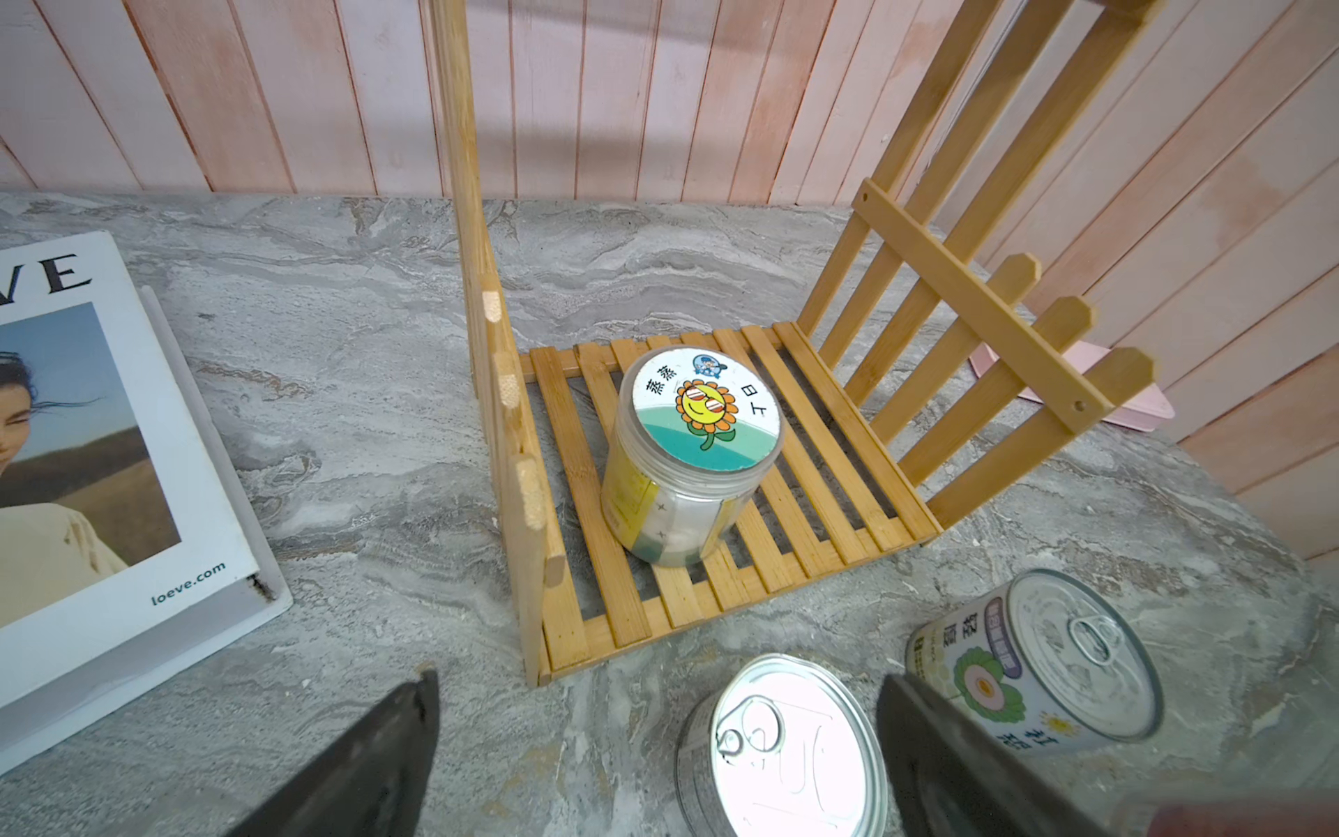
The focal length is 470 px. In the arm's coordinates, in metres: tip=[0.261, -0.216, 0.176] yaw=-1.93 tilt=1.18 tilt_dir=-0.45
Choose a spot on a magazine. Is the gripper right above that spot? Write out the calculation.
Magazine: pixel (132, 542)
Where the gripper would land: (587, 781)
Error right in the picture ≈ -0.206 m
Error up in the picture ≈ 0.072 m
Picture right, in the arm's axes = (cos(yaw), sin(yaw)) = (cos(-1.93), sin(-1.93)) = (-0.352, -0.936)
Picture up, in the arm's axes = (-sin(yaw), cos(yaw)) = (0.936, -0.352)
Move = error right * picture right + error up * picture up = -0.206 * (-0.352, -0.936) + 0.072 * (0.936, -0.352) = (0.140, 0.167) m
New position = tip + move = (0.261, -0.216) + (0.140, 0.167) = (0.401, -0.049) m
Distance to move = sqrt(0.140^2 + 0.167^2) = 0.218 m
Lined up (within 0.02 m)? 0.218 >= 0.02, so no
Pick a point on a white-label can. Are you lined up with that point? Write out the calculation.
White-label can: pixel (1039, 660)
Where the gripper would land: (587, 781)
Error right in the picture ≈ 0.196 m
Error up in the picture ≈ 0.037 m
Picture right, in the arm's axes = (cos(yaw), sin(yaw)) = (cos(-1.93), sin(-1.93)) = (-0.352, -0.936)
Picture up, in the arm's axes = (-sin(yaw), cos(yaw)) = (0.936, -0.352)
Move = error right * picture right + error up * picture up = 0.196 * (-0.352, -0.936) + 0.037 * (0.936, -0.352) = (-0.034, -0.196) m
New position = tip + move = (0.261, -0.216) + (-0.034, -0.196) = (0.227, -0.412) m
Distance to move = sqrt((-0.034)^2 + (-0.196)^2) = 0.199 m
Lined up (within 0.02 m)? 0.199 >= 0.02, so no
